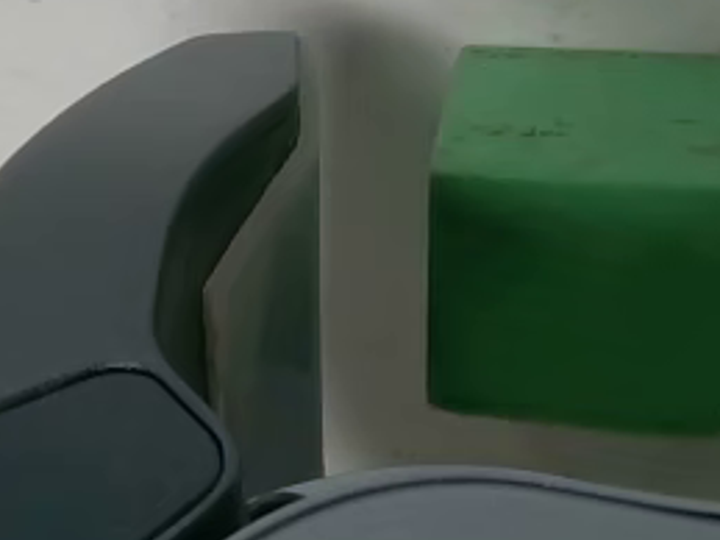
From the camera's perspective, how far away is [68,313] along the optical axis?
0.260ft

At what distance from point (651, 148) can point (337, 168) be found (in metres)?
0.07

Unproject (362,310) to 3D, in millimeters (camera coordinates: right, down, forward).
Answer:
(0, 7, 196)

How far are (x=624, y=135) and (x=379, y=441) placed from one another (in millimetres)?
100

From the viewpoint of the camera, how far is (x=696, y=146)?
0.13 meters

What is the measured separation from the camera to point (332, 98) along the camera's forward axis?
0.572 ft

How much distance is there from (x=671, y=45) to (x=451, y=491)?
11.4cm

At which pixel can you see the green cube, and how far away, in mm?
(601, 237), 119 mm

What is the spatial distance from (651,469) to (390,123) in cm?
8.1

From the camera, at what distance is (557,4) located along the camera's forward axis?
16.0 centimetres

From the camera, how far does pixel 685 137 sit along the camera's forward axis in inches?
5.05

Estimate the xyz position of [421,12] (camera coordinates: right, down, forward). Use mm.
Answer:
(9, -39, 164)

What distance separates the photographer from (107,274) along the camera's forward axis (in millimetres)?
82

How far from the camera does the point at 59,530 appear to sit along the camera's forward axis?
0.07 meters

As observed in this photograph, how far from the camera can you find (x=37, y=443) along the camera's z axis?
0.233 ft
